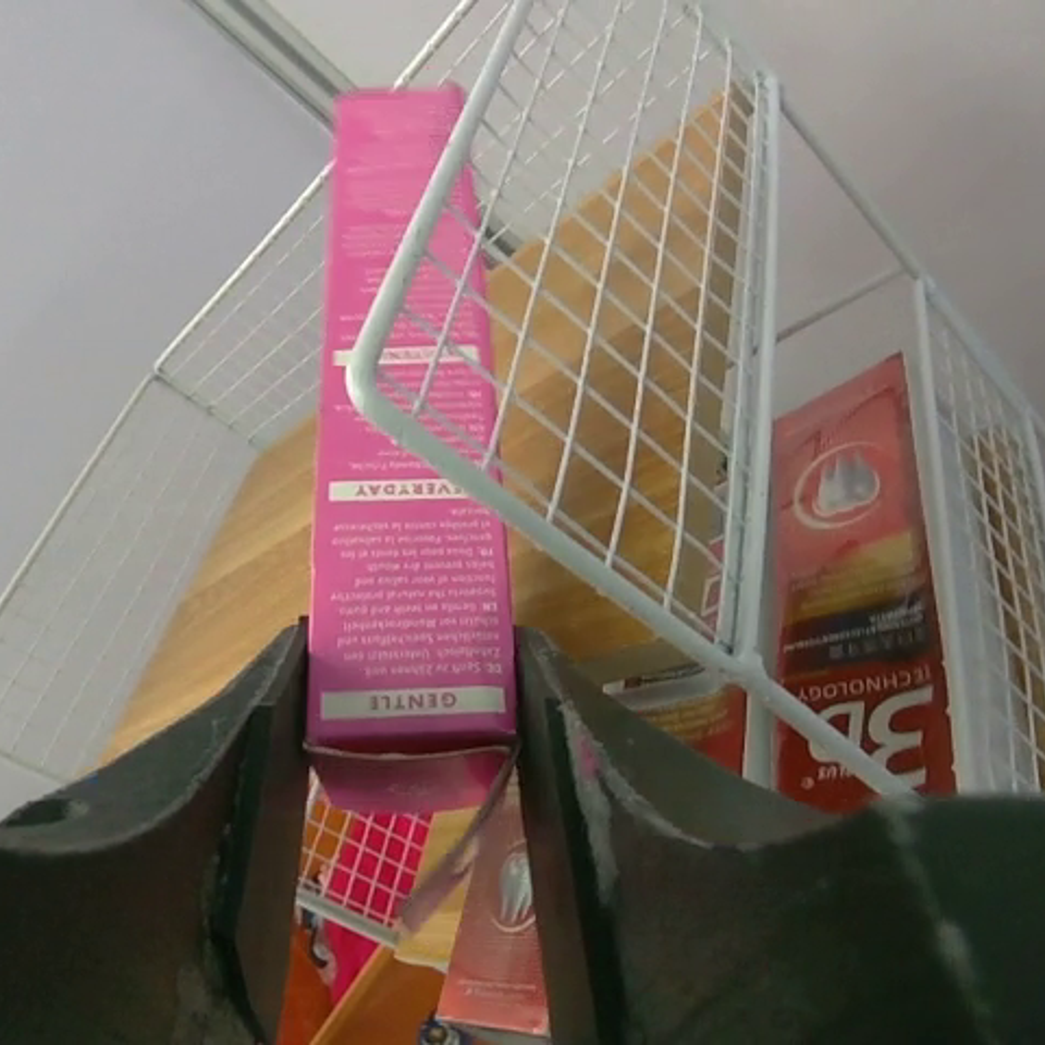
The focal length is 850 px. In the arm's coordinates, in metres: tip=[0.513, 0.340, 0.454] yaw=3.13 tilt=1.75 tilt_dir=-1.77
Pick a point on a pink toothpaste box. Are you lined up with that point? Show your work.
Pink toothpaste box: at (412, 654)
Spot straight below the gripper: (844, 943)
Gap right in the image ≈ 0.010 m, after correcting for the viewing angle (in raw pixels, the point is left of the landing spot)
Gap up in the image ≈ -0.018 m, after correcting for the viewing angle (in raw pixels, the point is above the landing spot)
Image right, in the arm's axes = (cos(yaw), sin(yaw)) = (cos(3.13), sin(3.13)) = (-1.000, 0.012)
Image up, in the arm's axes = (-sin(yaw), cos(yaw)) = (-0.012, -1.000)
Move = gap right · image right + gap up · image up = 0.010 · (-1.000, 0.012) + (-0.018) · (-0.012, -1.000) = (-0.010, 0.018) m
New position = tip + move = (0.513, 0.340) + (-0.010, 0.018) = (0.503, 0.358) m
Distance to move = √((-0.010)² + 0.018²) = 0.021 m
Lined up (within 0.02 m)? 0.021 ≥ 0.02, so no
